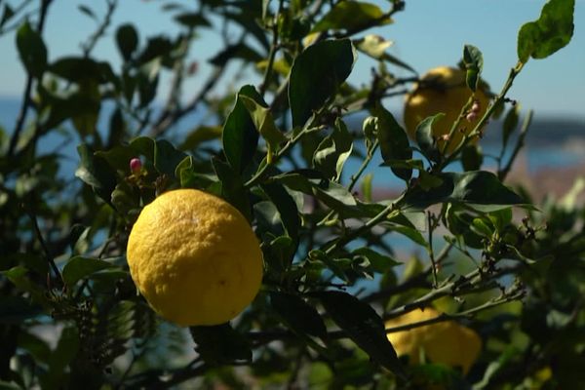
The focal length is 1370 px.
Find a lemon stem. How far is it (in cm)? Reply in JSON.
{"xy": [484, 118], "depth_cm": 70.5}
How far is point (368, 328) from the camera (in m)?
0.716
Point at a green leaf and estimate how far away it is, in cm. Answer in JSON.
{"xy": [464, 191], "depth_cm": 69.6}
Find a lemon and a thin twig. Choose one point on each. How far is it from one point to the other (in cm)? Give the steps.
Lemon: at (194, 258), depth ≈ 66.4 cm
Thin twig: at (518, 146), depth ≈ 100.9 cm
Offset across the image ≈ 22.4 cm
Depth offset = 100.9 - 66.4 = 34.5 cm
Total distance = sqrt(offset across the image^2 + depth offset^2) = sqrt(22.4^2 + 34.5^2) = 41.1 cm
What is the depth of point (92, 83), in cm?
118.0
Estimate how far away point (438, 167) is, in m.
0.714
